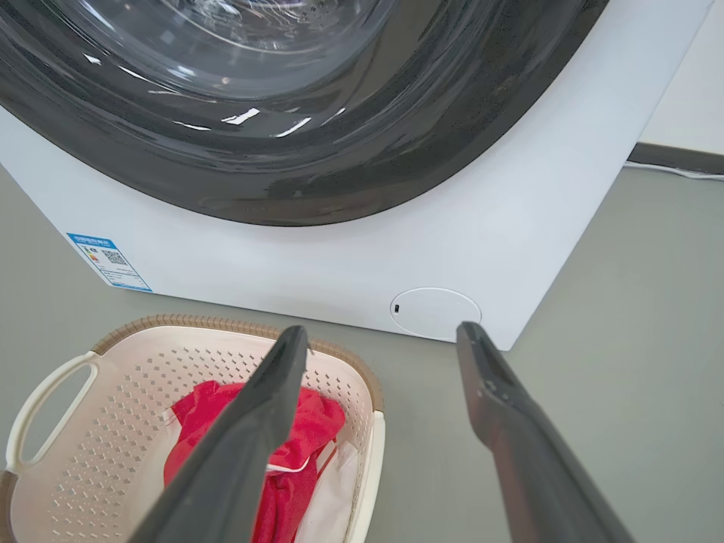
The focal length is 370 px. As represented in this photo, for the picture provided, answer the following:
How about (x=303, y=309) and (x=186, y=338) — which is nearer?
(x=186, y=338)

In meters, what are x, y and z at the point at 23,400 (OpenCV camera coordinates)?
(-0.463, 0.176, 0.497)

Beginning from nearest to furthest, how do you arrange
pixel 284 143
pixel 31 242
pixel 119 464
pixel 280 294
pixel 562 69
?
pixel 562 69
pixel 284 143
pixel 119 464
pixel 280 294
pixel 31 242

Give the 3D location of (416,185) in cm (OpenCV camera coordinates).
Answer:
(4.6, -7.1, 31.7)

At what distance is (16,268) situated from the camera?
674mm

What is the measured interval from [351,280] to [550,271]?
22.8 centimetres

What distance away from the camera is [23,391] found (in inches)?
19.93

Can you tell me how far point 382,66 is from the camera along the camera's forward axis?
10.44 inches

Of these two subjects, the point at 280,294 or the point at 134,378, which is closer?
the point at 134,378

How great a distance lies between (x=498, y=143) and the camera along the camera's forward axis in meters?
0.30

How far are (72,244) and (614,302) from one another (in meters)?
0.81

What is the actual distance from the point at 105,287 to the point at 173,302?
5.25 inches

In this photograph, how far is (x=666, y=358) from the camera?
50.5 centimetres

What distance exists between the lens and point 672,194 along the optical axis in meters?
0.75

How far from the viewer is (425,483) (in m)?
0.41

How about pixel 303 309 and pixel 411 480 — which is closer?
pixel 411 480

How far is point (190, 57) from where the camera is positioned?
29.7 cm

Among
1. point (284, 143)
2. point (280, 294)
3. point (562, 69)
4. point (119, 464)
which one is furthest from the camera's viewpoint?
point (280, 294)

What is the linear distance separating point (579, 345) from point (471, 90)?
43.1 cm

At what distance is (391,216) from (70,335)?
53.1cm

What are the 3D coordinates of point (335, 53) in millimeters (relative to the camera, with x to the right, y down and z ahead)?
(-18, -153, 274)

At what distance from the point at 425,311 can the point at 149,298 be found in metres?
0.44

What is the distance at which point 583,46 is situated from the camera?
0.778ft
